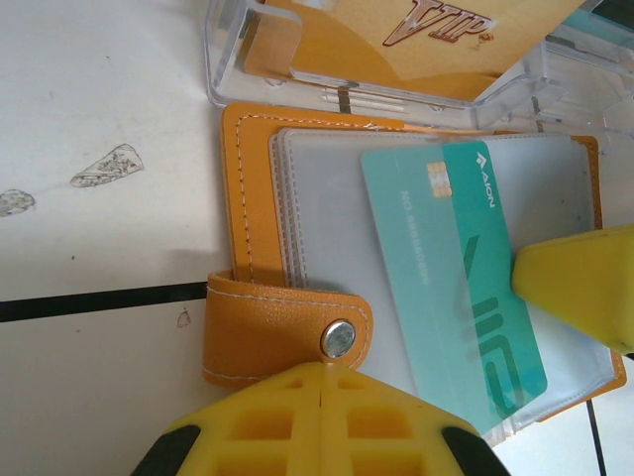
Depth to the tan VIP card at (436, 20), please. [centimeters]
10 cm
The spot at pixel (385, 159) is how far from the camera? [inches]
4 in
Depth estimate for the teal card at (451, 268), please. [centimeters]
12 cm
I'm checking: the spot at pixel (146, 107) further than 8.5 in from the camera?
no
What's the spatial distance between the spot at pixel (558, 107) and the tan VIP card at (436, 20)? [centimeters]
11 cm
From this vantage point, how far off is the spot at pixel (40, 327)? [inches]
3 in
